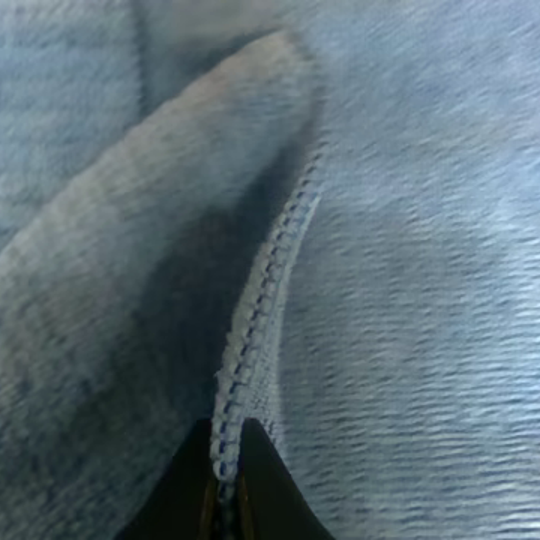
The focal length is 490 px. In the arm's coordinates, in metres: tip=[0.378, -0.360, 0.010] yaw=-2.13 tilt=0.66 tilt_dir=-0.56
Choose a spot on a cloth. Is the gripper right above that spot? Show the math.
Cloth: at (29, 159)
Going straight down, the gripper lands at: (220, 435)
Offset right in the picture ≈ -0.049 m
Offset up in the picture ≈ 0.066 m
Picture right, in the arm's axes = (cos(yaw), sin(yaw)) = (cos(-2.13), sin(-2.13)) = (-0.531, -0.848)
Picture up, in the arm's axes = (-sin(yaw), cos(yaw)) = (0.848, -0.531)
Move = offset right * picture right + offset up * picture up = -0.049 * (-0.531, -0.848) + 0.066 * (0.848, -0.531) = (0.082, 0.007) m
New position = tip + move = (0.378, -0.360) + (0.082, 0.007) = (0.460, -0.353) m
Distance to move = sqrt(0.082^2 + 0.007^2) = 0.082 m
Lined up (within 0.02 m)? 0.082 >= 0.02, so no
